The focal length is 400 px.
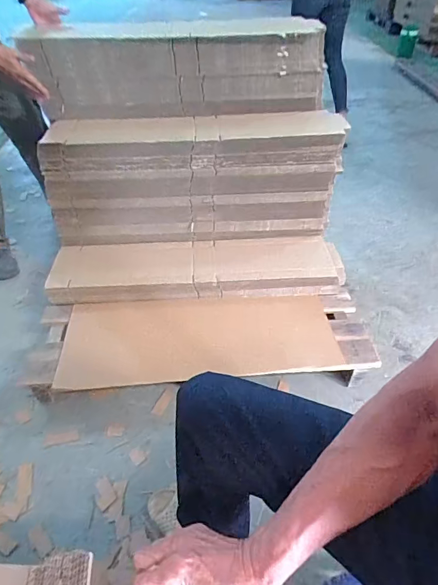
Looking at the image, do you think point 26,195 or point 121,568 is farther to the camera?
point 26,195

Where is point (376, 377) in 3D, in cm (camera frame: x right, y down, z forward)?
(46.8, 25.3, 118.7)

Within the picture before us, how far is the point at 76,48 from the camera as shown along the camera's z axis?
121.8 cm

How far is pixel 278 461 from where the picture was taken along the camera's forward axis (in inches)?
20.62

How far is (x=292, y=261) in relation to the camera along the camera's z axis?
1.31 m

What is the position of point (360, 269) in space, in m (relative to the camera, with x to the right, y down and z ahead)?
(0.556, -0.090, 1.566)

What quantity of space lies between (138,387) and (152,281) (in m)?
0.36

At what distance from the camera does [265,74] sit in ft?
4.18

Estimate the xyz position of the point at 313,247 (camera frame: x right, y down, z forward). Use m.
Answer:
(0.323, -0.152, 1.365)

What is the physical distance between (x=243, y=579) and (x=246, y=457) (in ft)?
0.50

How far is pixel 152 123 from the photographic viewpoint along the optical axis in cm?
135.3

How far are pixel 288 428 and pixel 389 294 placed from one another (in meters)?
1.10

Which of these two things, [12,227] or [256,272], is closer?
[256,272]

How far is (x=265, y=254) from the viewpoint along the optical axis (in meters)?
1.35

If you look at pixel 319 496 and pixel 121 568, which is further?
pixel 121 568

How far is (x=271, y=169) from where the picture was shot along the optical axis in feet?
4.17

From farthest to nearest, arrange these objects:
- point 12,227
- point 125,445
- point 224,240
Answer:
point 12,227 → point 224,240 → point 125,445

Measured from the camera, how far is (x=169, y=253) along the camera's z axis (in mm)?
1383

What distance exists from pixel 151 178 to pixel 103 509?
36.85 inches

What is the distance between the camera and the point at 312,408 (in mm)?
537

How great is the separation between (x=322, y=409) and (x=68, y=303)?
0.93 meters

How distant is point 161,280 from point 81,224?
1.107 ft

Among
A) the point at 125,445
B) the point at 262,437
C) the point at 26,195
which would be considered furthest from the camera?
the point at 26,195
